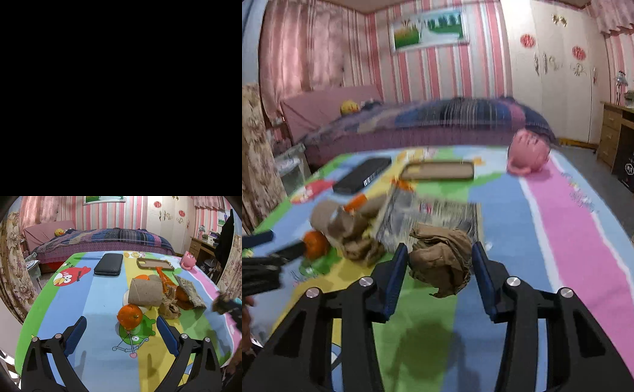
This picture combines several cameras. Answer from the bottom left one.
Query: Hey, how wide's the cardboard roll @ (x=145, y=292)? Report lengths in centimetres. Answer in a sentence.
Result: The cardboard roll @ (x=145, y=292) is roughly 5.5 centimetres across.
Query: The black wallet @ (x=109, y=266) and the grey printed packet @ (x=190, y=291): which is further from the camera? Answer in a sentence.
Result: As for the black wallet @ (x=109, y=266) and the grey printed packet @ (x=190, y=291), the farther away is the black wallet.
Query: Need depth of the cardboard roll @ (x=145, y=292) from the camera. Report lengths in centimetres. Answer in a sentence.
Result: The distance from the camera to the cardboard roll @ (x=145, y=292) is 14.3 centimetres.
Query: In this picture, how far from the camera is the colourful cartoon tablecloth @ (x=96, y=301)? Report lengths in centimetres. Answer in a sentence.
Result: The distance from the camera to the colourful cartoon tablecloth @ (x=96, y=301) is 19.3 centimetres.
